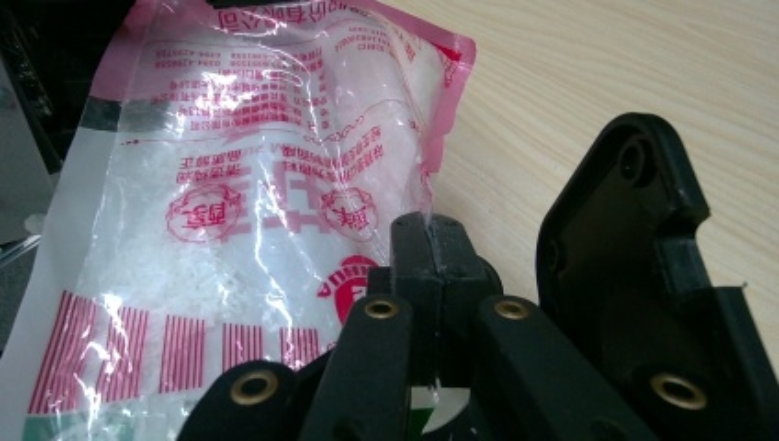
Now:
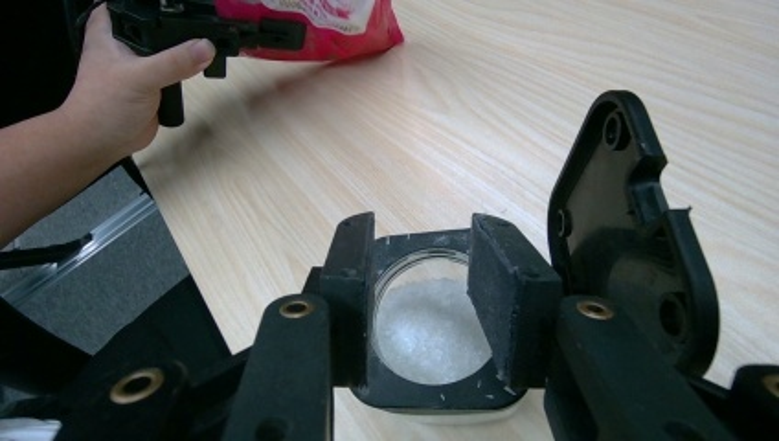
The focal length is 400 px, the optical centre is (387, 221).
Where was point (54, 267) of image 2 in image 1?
out of view
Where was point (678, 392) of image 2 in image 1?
on the gripper
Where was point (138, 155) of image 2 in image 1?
hidden
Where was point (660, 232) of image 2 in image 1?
[701, 310]
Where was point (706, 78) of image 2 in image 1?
[694, 89]
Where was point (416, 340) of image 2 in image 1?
hidden
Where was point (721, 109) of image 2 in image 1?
[708, 123]
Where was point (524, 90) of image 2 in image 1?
[508, 92]
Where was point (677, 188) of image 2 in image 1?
hidden
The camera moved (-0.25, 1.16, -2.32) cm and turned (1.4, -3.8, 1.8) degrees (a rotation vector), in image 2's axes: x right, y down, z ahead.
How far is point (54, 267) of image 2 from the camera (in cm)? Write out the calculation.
Match in image 1: out of view, so can't triangulate
Depth ~ 127.6 cm
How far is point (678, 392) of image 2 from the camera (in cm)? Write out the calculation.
Match in image 1: it moves with the camera, so can't triangulate
Depth ~ 5.2 cm
